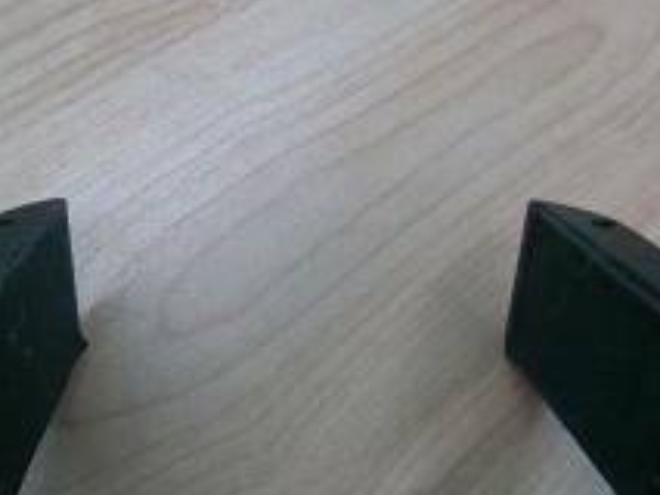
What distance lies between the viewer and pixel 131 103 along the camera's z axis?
121 millimetres

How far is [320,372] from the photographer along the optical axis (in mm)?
102

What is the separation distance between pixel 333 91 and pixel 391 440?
65 mm

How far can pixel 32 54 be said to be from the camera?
0.12 meters

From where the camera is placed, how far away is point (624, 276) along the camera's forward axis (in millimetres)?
75

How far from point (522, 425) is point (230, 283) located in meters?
0.05

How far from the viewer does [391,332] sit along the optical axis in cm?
10.7

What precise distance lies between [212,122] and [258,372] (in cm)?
4.7

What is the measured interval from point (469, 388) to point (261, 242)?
40 mm

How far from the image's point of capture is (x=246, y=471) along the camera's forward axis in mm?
94

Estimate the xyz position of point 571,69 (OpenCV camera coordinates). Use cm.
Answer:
(4.6, -3.4, 13.6)

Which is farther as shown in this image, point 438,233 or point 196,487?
point 438,233

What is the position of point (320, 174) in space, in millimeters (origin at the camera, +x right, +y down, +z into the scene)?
(-2, -13, 119)

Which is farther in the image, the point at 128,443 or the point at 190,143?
the point at 190,143

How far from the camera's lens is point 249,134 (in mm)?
121

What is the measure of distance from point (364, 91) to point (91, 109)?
5.0 cm

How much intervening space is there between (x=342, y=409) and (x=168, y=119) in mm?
60

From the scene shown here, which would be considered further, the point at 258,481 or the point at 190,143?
the point at 190,143

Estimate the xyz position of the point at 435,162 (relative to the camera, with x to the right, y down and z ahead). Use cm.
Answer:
(1.8, -1.5, 12.3)

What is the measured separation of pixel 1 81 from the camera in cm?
12.0

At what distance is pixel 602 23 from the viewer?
143 mm
